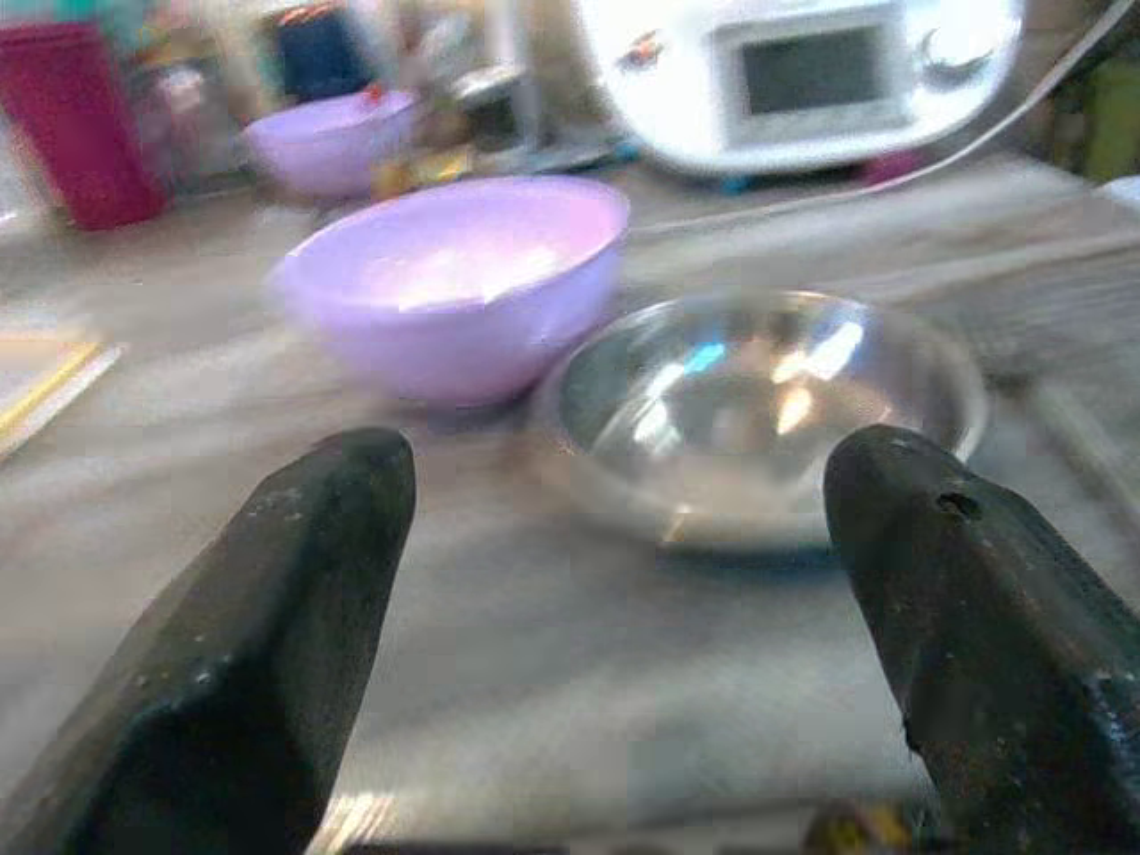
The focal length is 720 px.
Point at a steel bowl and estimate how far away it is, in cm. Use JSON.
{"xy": [690, 426], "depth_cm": 25.6}
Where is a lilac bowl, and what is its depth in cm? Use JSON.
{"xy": [401, 289], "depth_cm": 32.7}
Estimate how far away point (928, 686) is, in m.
0.07
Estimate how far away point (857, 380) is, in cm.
25.4
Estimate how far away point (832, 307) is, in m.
0.27
